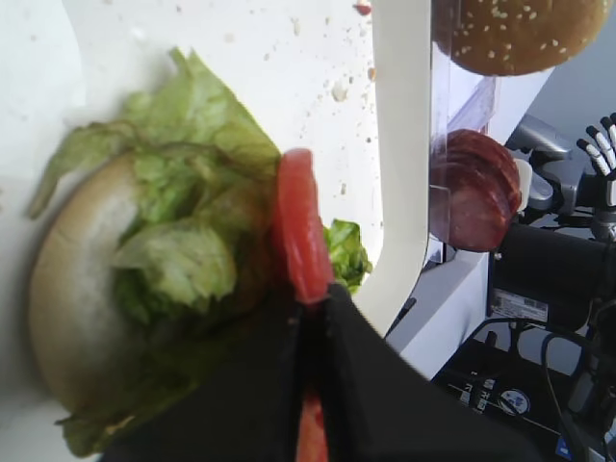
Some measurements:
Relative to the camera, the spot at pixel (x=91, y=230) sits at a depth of 4.0 inches.
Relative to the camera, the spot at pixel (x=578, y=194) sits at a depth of 44.7 inches.
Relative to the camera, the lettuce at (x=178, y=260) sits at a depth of 4.1 inches.
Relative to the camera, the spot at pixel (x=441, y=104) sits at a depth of 9.0 inches.
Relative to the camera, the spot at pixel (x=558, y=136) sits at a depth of 47.0 inches.
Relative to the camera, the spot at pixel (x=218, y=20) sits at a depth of 5.3 inches.
